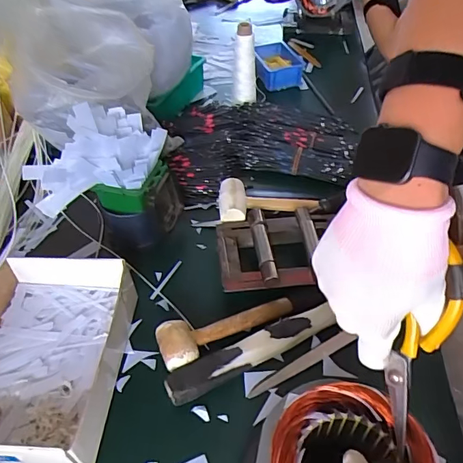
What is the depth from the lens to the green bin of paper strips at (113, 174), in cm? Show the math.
Opposite edges: (23, 176), (172, 177)
Physical span parallel to the image plane ~ 22.4 cm
Span in pixels = sqrt((172 - 23)**2 + (177 - 176)**2) = 149 px
Focal length ~ 440 px
Distance = focal length * physical span / span in pixels = 440 * 22.4 / 149 = 66.1 cm
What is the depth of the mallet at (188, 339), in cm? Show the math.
Opposite edges: (161, 357), (288, 298)
Physical span parallel to the image plane ~ 18.3 cm
Span in pixels = sqrt((288 - 161)**2 + (357 - 298)**2) = 140 px
Distance = focal length * physical span / span in pixels = 440 * 18.3 / 140 = 57.5 cm
